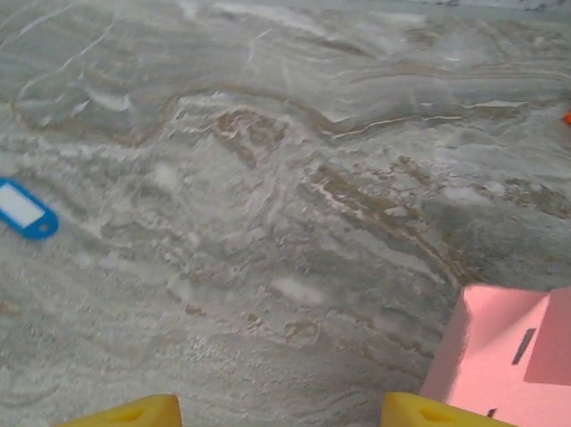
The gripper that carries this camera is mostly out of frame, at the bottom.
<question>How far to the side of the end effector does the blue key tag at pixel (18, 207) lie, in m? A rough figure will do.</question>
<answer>0.15 meters left</answer>
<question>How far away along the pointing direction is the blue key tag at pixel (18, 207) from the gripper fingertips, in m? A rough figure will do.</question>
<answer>0.17 meters</answer>
